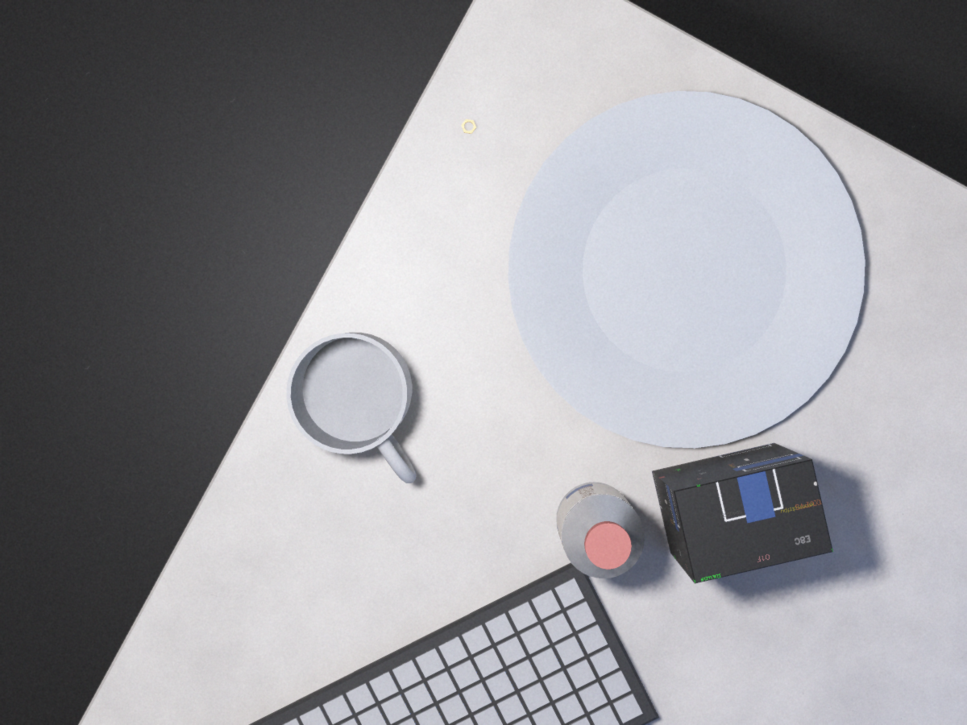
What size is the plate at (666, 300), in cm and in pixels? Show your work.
Real size: about 25.8 cm
Edges: (591, 420), (781, 119)
Size in pixels = sqrt((781 - 591)^2 + (420 - 119)^2) = 356 px
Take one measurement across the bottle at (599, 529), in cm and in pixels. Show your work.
Real size: about 5.4 cm
Edges: (563, 548), (635, 512)
Size in pixels = sqrt((635 - 563)^2 + (548 - 512)^2) = 80 px
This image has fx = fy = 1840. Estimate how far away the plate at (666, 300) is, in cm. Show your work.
Depth = focal length * real size / size in pixels = 1840 * 25.8 / 356 = 133.3 cm
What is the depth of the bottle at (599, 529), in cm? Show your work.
Depth = focal length * real size / size in pixels = 1840 * 5.4 / 80 = 124.2 cm
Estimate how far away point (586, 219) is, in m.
1.346
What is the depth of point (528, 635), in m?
1.342
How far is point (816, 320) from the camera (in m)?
1.341
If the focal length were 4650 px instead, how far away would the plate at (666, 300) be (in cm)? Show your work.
Depth = focal length * real size / size in pixels = 4650 * 25.8 / 356 = 337.0 cm
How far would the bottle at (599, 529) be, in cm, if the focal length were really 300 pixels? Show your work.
Depth = focal length * real size / size in pixels = 300 * 5.4 / 80 = 20.2 cm
